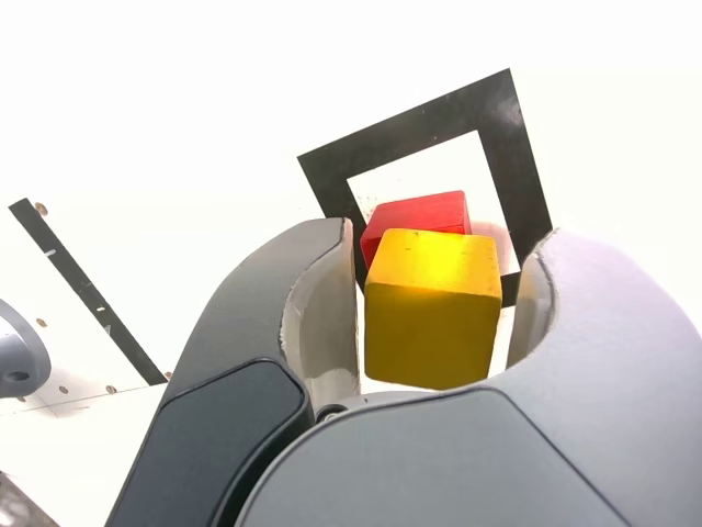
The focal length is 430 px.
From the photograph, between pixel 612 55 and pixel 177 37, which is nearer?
pixel 612 55

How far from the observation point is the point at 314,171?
0.20m

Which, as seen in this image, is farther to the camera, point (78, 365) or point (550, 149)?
point (78, 365)

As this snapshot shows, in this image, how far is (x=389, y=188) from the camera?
19.7 centimetres

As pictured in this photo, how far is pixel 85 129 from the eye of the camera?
221 mm

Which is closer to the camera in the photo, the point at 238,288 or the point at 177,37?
the point at 238,288

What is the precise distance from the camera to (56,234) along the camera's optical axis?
10.35 inches

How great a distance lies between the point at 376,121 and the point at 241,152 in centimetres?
6.8

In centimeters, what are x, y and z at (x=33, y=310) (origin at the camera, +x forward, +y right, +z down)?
(30.5, -22.6, 3.3)

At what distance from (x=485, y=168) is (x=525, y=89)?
3.4cm

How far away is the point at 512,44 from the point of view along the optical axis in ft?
0.52

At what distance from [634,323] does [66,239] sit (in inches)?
11.63

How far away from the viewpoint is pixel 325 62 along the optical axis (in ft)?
0.58

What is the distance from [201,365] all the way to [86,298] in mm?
258

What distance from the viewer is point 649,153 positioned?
0.540 ft

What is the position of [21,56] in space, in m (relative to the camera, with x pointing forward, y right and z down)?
(0.210, -0.161, -0.103)

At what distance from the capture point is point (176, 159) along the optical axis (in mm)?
217
